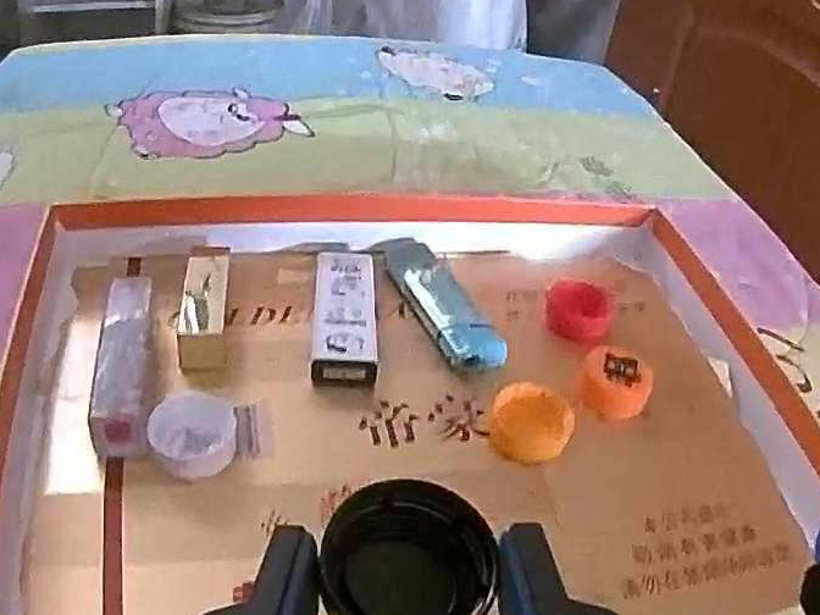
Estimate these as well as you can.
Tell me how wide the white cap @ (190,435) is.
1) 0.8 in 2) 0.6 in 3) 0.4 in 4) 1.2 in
4)
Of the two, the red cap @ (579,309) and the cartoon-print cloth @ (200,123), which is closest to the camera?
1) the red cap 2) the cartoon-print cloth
1)
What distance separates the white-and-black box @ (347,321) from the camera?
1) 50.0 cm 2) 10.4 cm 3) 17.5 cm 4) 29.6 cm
4)
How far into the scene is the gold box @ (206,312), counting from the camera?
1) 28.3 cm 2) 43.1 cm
1)
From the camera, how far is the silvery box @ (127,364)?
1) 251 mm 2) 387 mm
1)
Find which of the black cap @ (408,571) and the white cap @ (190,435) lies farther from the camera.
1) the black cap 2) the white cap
2)
